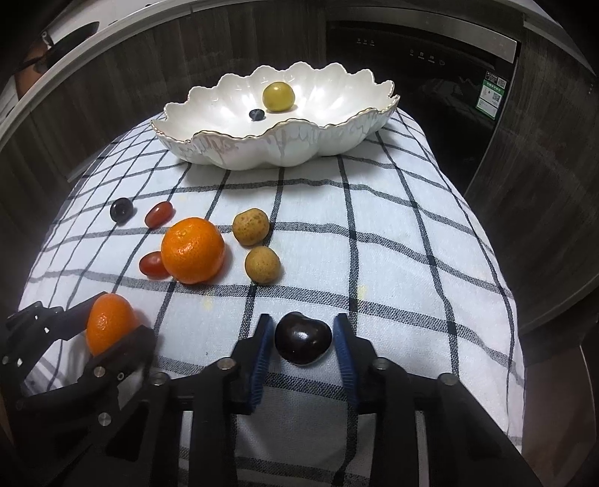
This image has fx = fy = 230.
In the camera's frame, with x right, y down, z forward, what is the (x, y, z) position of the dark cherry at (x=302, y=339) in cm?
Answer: (0.0, 3.9, 10.6)
